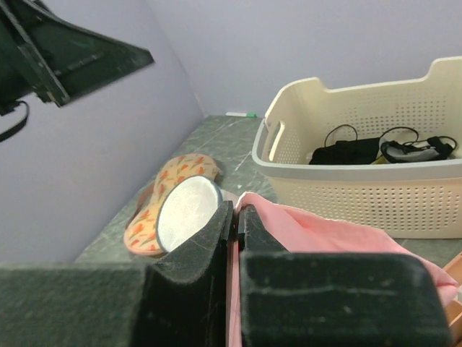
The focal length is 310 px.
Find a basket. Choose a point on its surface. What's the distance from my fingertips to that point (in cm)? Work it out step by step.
Where the fingertips would meet: at (238, 211), depth ≈ 14.9 cm
Basket: at (422, 200), depth ≈ 45.1 cm
Ahead = object depth − fingertip depth = 45.1 − 14.9 = 30.2 cm
Right of the fingertips ≈ 25.4 cm
Down from the fingertips ≈ 2.3 cm
Straight-line distance = √(ahead² + right² + down²) = √(30.2² + 25.4² + 2.3²) = 39.5 cm
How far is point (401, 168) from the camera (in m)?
0.41
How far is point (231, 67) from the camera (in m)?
0.92
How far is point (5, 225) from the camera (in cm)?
69.3
